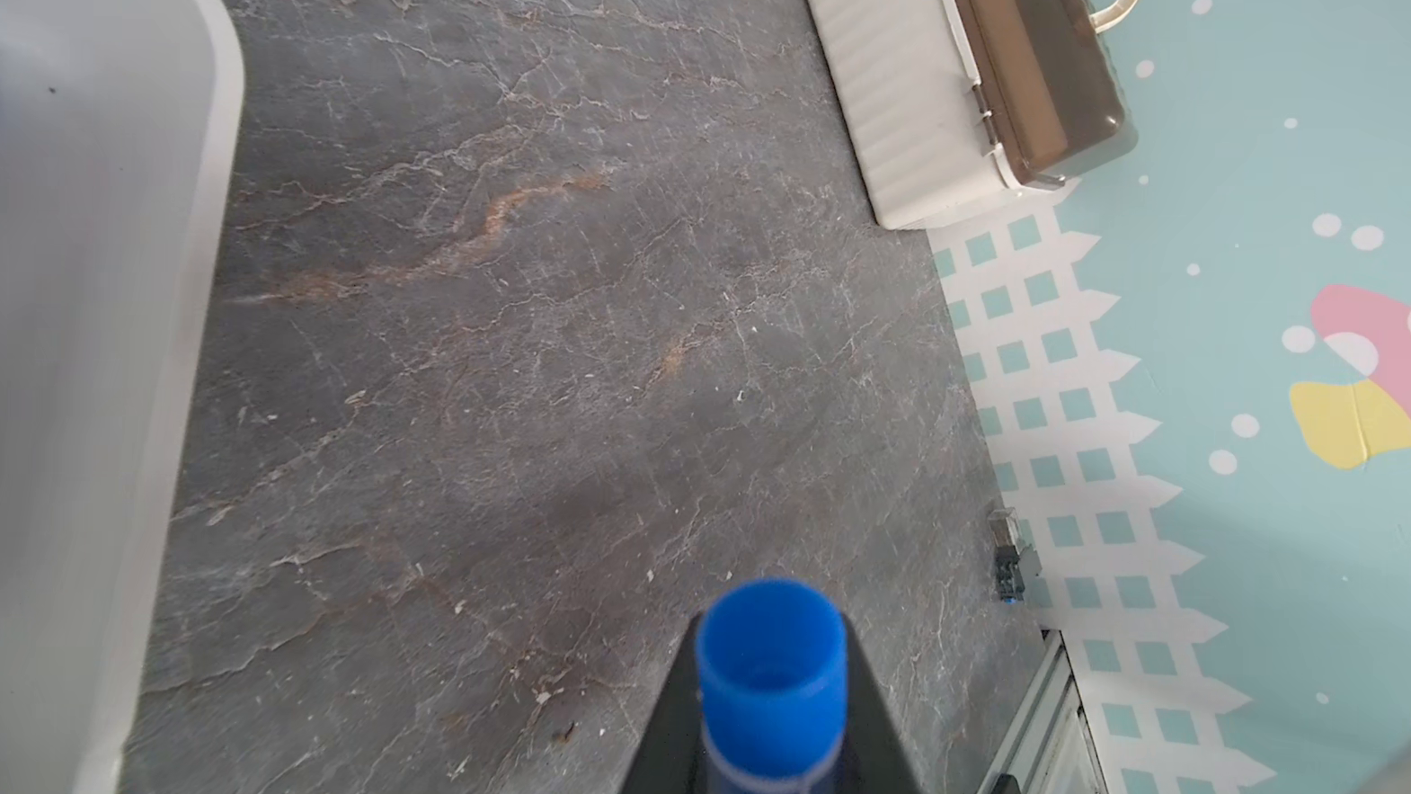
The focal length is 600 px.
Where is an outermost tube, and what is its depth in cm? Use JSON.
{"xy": [769, 639], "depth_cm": 6.9}
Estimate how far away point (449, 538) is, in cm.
22.1
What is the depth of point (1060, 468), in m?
0.65
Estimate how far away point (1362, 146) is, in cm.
50.0
